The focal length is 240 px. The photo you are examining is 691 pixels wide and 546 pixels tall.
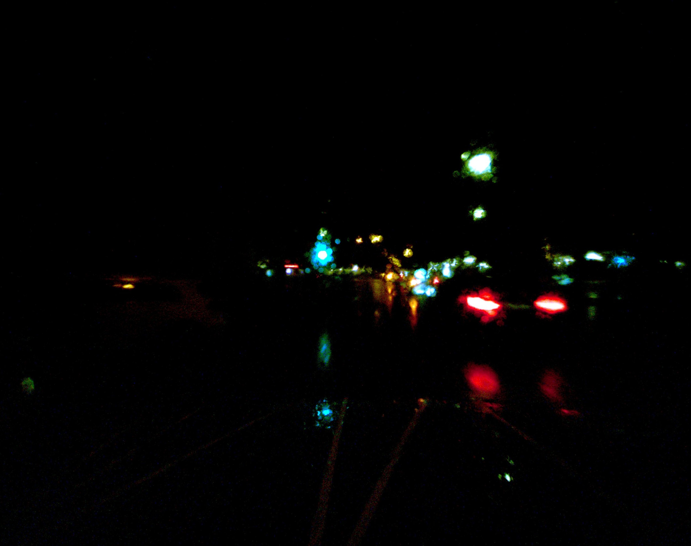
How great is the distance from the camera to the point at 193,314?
4075 mm

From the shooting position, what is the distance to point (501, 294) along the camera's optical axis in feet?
15.1

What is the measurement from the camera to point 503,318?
14.9 feet

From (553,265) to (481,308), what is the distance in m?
61.9

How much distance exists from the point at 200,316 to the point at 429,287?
1348 cm

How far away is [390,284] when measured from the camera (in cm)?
2634

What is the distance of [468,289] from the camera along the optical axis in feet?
19.7

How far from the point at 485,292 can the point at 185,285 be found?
222 inches

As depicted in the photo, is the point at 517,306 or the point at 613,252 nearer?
the point at 517,306

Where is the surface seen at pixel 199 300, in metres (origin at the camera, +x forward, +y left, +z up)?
(4.20, 2.56, -0.43)

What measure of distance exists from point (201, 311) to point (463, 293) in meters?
5.65

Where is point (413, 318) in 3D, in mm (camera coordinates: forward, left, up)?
(8321, -2276, -1469)

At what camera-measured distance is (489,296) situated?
4.69 metres

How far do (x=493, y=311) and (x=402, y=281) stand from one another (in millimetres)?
22026

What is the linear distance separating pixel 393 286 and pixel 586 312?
17747 millimetres

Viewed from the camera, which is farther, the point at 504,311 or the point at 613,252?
the point at 613,252

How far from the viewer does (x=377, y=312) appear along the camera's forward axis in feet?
31.5

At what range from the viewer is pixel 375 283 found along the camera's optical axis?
94.6 ft

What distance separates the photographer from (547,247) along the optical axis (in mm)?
79272

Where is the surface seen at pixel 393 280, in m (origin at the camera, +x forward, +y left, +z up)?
(26.29, -5.01, -0.51)

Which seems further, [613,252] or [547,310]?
[613,252]
